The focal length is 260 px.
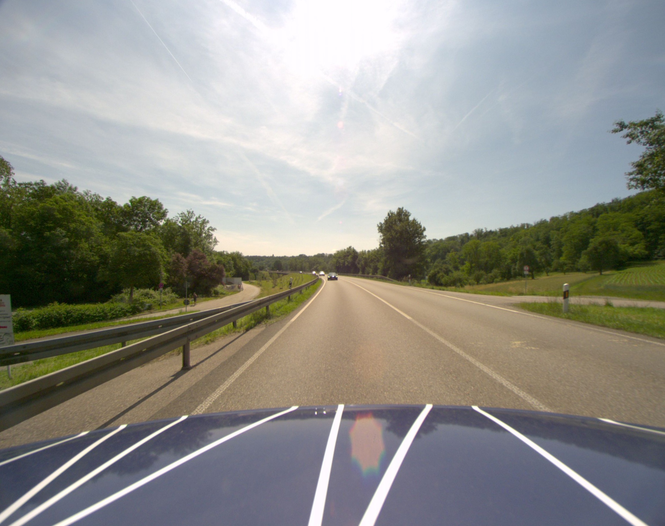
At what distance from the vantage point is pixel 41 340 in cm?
1216

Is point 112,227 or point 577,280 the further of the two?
point 577,280

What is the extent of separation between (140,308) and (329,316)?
26.5 metres

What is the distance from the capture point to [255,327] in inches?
312

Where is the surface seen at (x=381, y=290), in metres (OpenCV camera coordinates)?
(4.01, 2.21, 20.60)

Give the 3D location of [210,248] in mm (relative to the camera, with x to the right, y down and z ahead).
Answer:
(-30726, -3598, 68031)

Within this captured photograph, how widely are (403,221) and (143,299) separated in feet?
115

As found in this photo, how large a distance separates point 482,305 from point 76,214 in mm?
47911

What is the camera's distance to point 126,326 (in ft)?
54.9

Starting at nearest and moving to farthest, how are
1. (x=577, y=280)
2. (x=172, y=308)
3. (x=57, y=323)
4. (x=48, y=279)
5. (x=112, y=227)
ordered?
(x=57, y=323), (x=172, y=308), (x=48, y=279), (x=112, y=227), (x=577, y=280)

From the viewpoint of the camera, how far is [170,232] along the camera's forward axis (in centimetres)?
6229

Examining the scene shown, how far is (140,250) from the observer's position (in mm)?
29075

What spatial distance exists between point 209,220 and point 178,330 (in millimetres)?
76119

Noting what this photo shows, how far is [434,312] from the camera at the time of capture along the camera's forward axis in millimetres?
9726

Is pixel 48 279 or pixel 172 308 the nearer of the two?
pixel 172 308

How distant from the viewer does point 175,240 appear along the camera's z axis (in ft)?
211

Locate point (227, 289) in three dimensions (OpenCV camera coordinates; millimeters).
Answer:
(-25392, 6461, 64726)

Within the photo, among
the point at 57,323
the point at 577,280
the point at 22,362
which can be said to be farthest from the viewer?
the point at 577,280

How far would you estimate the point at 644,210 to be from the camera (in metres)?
10.7

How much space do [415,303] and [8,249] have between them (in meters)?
46.2

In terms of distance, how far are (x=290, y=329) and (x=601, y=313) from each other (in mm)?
13674

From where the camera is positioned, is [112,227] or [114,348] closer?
[114,348]

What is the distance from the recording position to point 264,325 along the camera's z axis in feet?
27.7
